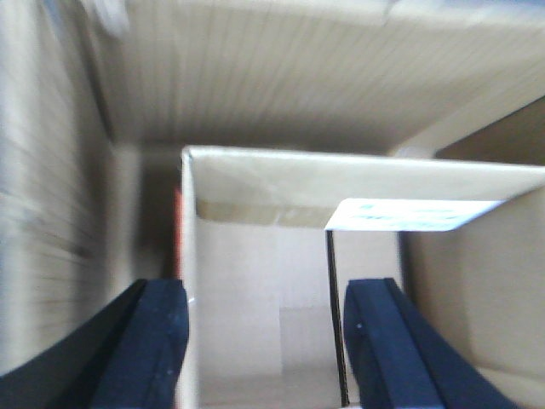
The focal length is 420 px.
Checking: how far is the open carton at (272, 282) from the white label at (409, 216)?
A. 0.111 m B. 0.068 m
A
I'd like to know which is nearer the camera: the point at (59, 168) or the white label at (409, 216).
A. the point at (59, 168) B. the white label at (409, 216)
A
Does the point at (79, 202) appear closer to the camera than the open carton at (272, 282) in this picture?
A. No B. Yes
B
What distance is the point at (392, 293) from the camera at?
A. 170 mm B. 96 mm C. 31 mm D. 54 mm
B
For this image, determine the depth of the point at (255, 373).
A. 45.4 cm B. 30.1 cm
B
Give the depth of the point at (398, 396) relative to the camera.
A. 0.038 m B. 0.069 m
B
